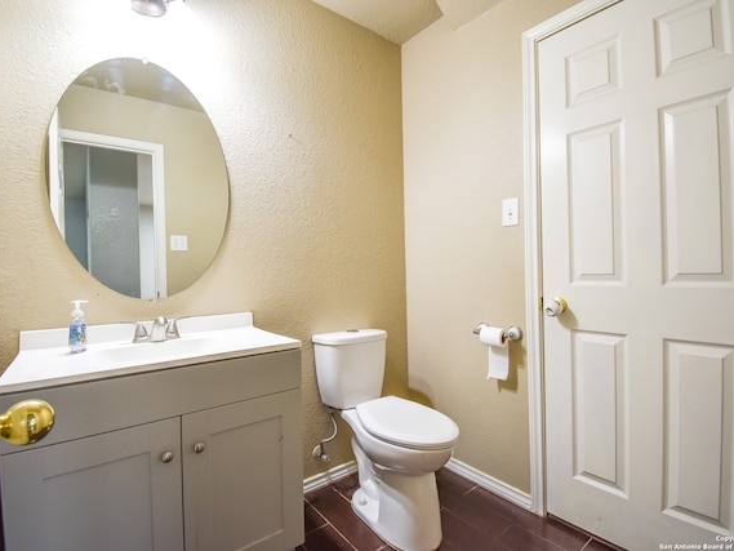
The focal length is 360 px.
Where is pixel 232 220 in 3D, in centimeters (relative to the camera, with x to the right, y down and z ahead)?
(-57, -24, 152)

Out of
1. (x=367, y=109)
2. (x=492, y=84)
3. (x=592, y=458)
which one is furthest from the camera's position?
(x=367, y=109)

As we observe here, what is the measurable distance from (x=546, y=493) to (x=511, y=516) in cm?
18

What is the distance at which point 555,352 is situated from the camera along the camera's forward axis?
58.7 inches

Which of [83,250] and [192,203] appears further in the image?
[192,203]

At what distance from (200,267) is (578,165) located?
1.55 metres

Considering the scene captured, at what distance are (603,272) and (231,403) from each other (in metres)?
1.38

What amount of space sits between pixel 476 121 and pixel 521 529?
5.81ft

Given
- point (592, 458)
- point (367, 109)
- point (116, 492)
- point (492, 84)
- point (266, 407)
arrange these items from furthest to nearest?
point (367, 109) > point (492, 84) > point (592, 458) > point (266, 407) > point (116, 492)

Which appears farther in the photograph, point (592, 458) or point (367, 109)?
point (367, 109)

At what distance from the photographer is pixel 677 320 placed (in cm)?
121

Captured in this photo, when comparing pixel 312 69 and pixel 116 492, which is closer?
pixel 116 492

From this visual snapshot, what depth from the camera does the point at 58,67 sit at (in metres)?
1.17

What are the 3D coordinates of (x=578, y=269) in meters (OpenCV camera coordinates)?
(0.83, -0.03, 1.43)

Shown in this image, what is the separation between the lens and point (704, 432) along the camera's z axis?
117 centimetres

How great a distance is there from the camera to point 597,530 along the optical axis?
1392mm

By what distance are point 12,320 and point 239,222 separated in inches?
31.6

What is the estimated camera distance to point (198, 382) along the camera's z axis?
102cm

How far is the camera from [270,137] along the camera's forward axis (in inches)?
64.2

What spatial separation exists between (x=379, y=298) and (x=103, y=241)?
4.20ft

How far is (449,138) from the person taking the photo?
185cm

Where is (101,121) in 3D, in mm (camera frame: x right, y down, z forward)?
(-959, -553, 1270)

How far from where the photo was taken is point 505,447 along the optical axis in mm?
1664
